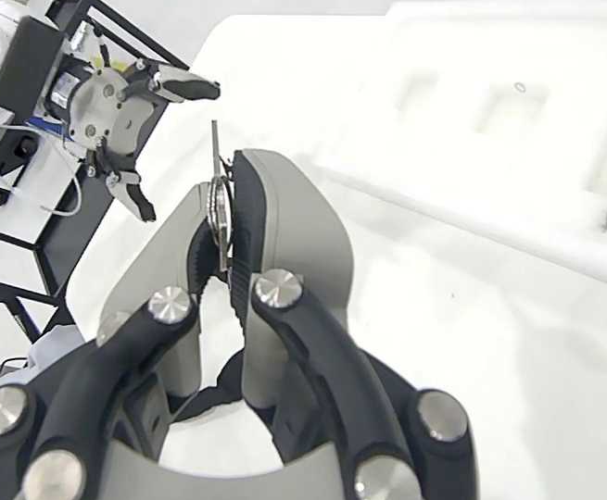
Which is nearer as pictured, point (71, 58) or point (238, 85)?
point (71, 58)

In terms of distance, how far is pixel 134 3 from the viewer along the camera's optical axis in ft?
8.205

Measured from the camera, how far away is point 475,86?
39.9cm

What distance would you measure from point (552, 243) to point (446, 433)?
295mm

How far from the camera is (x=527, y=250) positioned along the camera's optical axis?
361mm

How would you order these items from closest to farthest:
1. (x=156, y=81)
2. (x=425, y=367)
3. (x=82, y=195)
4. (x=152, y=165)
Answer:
(x=156, y=81), (x=425, y=367), (x=152, y=165), (x=82, y=195)

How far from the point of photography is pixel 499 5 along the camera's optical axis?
1.278 feet

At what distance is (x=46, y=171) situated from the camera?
2.527m

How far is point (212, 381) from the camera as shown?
51.4 centimetres

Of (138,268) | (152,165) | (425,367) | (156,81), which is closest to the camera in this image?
(138,268)

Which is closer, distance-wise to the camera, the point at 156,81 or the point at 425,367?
the point at 156,81

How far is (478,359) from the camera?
1.215 ft

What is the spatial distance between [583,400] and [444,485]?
31.0 centimetres

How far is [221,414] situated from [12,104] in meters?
0.370

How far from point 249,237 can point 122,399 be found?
0.147ft

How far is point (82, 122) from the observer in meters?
0.365

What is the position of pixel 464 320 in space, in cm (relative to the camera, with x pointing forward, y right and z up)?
(38.4, 12.7, -5.5)

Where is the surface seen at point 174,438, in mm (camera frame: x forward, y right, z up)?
(517, -148, -213)

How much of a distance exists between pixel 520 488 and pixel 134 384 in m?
0.338

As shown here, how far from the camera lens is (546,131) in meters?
0.356

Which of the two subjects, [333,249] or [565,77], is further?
[565,77]

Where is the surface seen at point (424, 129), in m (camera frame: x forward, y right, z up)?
(0.417, 0.111, 0.113)

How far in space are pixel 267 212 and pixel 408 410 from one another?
47 millimetres
